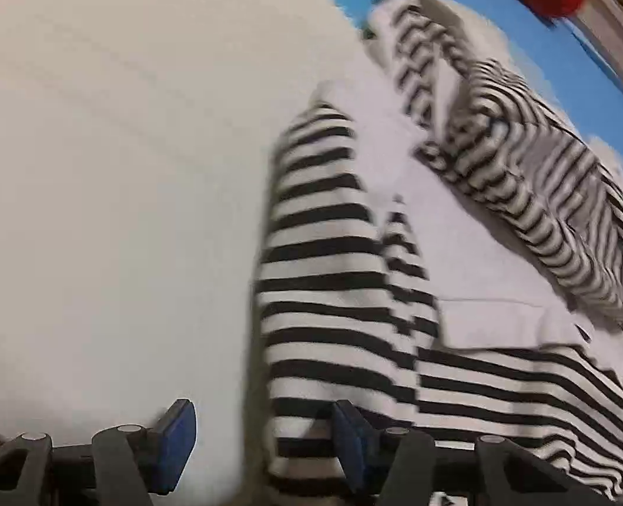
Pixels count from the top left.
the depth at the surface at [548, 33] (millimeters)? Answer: Approximately 692 mm.
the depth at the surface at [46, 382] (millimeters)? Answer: Approximately 161 mm.
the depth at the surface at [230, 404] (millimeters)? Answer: Approximately 197 mm.
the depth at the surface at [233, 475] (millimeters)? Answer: Approximately 186 mm.
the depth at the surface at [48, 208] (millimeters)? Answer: Approximately 186 mm.
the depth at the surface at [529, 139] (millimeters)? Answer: Approximately 336 mm.
